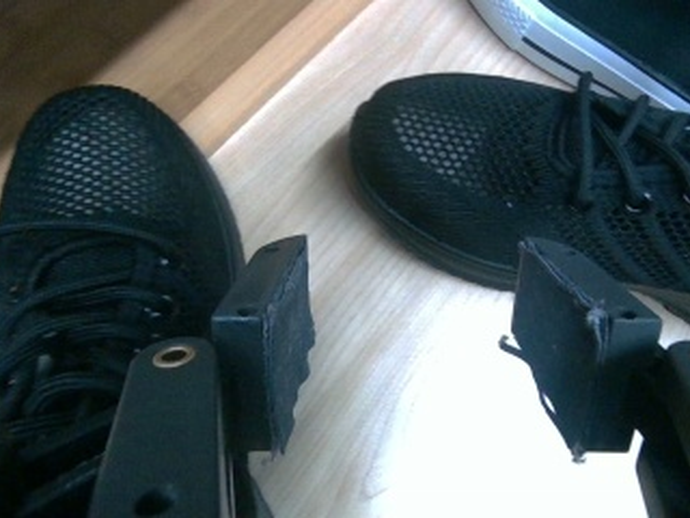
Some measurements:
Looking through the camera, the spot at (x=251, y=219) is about 24.3 cm away.
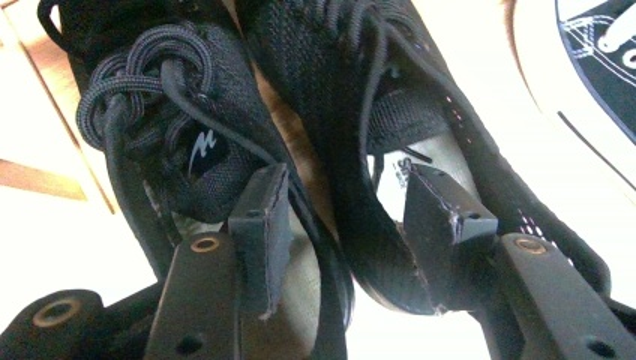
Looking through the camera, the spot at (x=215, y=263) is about 6.6 cm away.
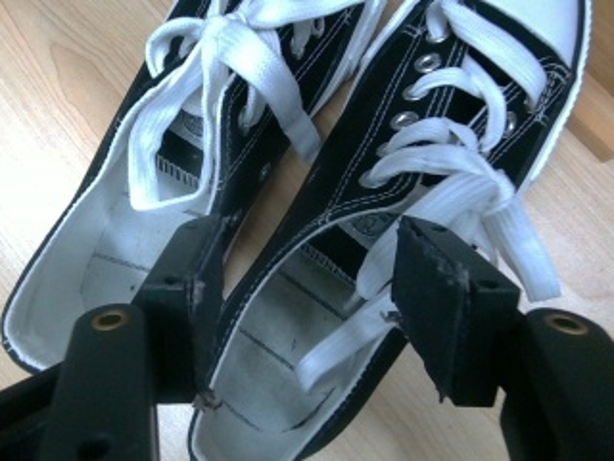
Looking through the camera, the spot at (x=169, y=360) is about 7.4 cm away.
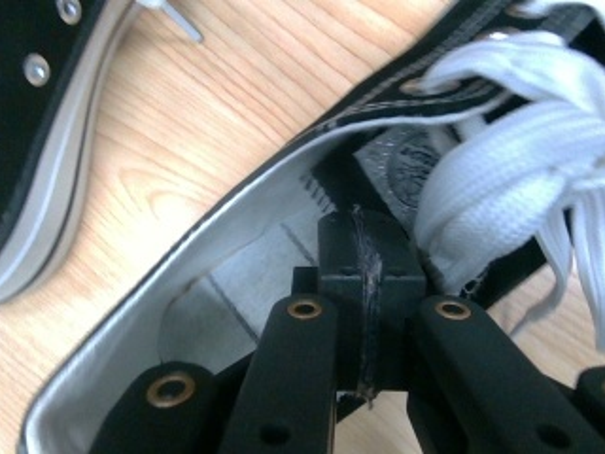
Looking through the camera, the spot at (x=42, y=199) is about 13.3 cm away.
